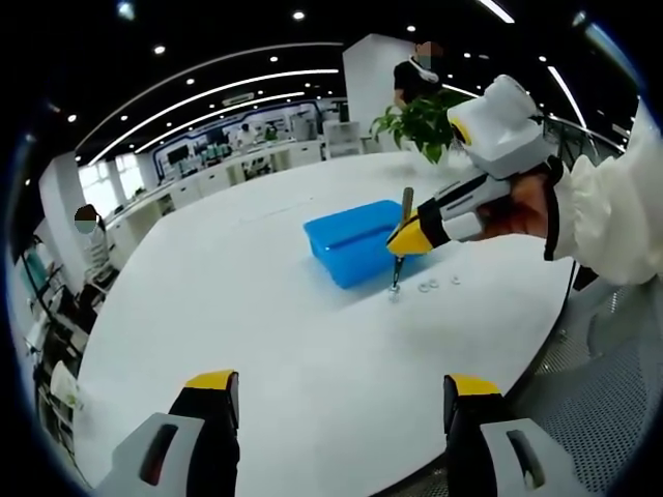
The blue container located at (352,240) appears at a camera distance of 369 millimeters.
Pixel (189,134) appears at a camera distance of 3690 millimeters.
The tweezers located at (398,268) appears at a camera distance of 235 millimeters.
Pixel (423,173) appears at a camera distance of 715 millimeters.
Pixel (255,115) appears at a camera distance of 4072 millimeters.
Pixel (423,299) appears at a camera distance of 256 millimeters.
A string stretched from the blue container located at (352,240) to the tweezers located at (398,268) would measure 149 millimeters.
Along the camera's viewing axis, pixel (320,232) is 345 millimeters out.
